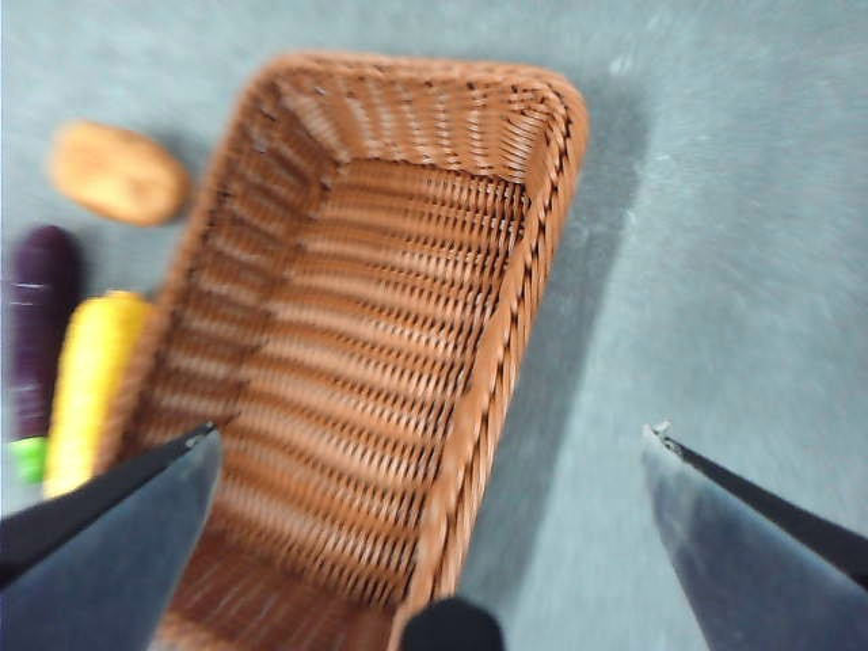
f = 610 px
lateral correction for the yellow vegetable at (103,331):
Left: 18.6cm
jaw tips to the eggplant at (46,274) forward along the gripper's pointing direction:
24.4cm
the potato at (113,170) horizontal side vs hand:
Left
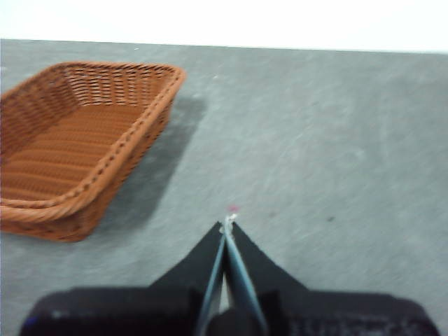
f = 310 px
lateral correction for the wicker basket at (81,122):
Left: 19.2cm
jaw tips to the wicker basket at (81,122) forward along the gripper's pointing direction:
29.1cm
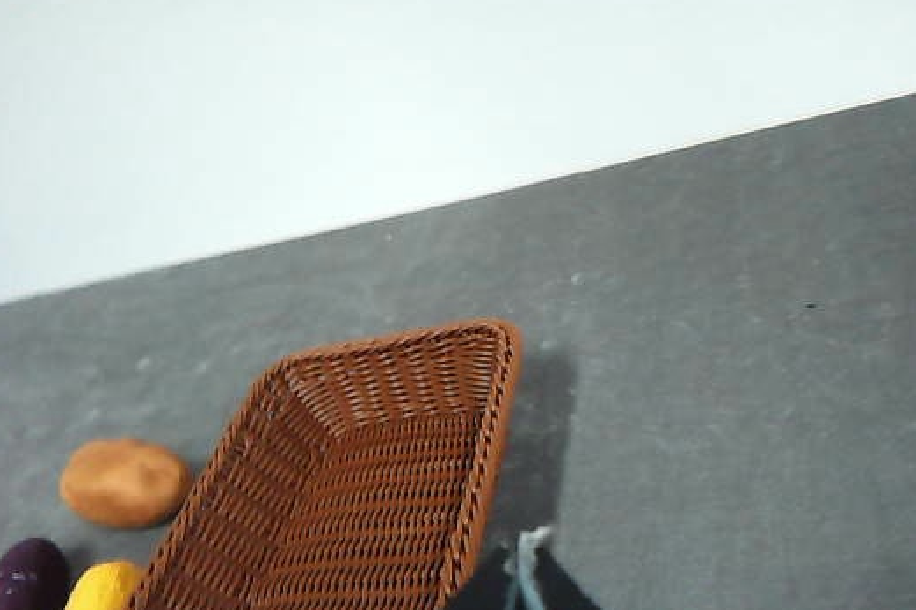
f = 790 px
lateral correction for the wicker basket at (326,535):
Left: 12.2cm
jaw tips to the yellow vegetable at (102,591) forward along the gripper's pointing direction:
27.3cm
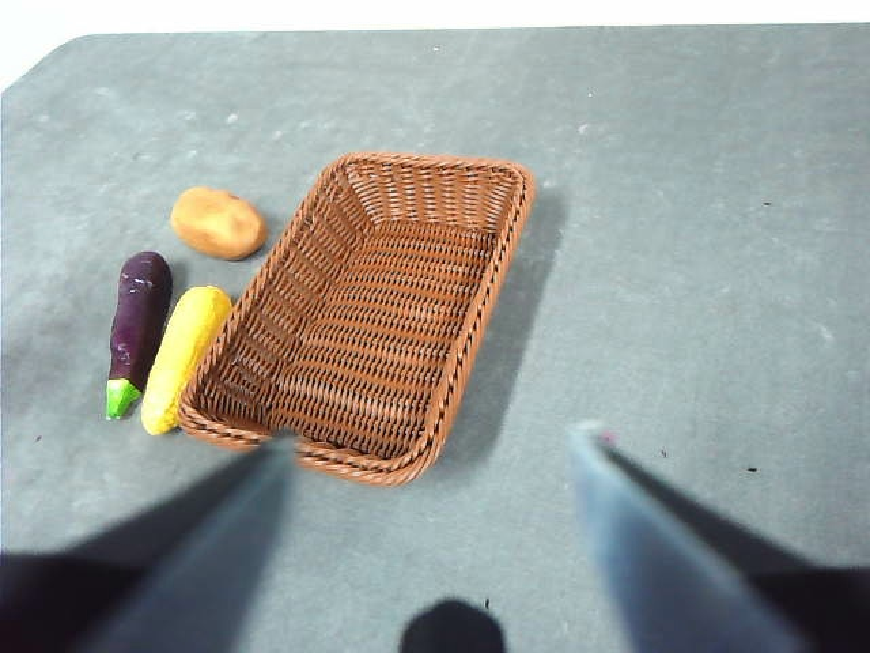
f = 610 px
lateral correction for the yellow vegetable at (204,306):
Left: 19.4cm
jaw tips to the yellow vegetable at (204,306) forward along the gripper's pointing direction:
35.2cm
